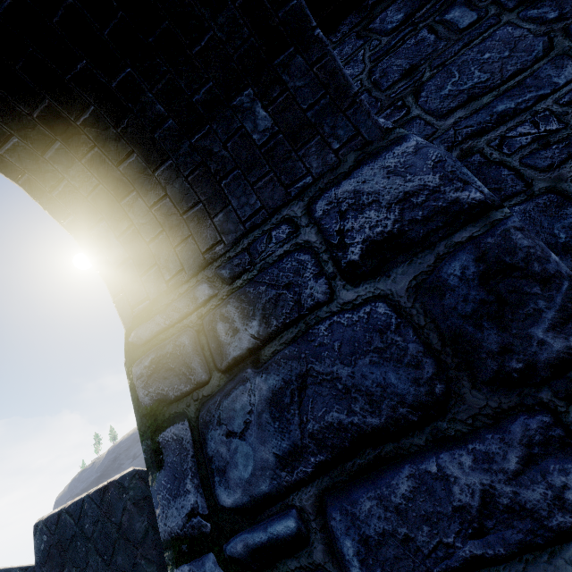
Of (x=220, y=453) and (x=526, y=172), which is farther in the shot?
(x=526, y=172)

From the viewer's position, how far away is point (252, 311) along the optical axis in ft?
5.34

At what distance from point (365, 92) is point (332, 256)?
10.3 ft

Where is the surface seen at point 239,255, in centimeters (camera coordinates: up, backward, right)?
(19, -175, -28)

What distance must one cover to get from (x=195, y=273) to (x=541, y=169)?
3.17 m

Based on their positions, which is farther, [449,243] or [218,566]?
[218,566]

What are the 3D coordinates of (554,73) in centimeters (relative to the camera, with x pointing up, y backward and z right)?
(204, -275, 258)

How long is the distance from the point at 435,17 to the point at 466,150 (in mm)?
1873

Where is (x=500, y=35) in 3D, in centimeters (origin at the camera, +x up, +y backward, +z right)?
(266, -304, 227)

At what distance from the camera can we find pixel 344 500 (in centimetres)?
123

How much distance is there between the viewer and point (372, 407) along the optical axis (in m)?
1.27

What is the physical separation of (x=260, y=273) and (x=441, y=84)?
10.7 ft

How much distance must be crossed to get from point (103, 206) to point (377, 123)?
1.90m

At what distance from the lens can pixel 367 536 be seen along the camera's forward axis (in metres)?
1.17

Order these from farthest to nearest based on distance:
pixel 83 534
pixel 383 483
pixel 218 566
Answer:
1. pixel 83 534
2. pixel 218 566
3. pixel 383 483

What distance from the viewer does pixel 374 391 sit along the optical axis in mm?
1281

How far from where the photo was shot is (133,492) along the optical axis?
2.28 metres

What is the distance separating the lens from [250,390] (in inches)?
60.0

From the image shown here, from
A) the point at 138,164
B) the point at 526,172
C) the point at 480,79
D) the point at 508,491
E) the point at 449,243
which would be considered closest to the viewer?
the point at 508,491

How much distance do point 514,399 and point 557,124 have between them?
117 inches

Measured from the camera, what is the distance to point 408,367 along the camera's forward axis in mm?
1247

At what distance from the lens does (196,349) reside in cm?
173

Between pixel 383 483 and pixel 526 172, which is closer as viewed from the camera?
pixel 383 483
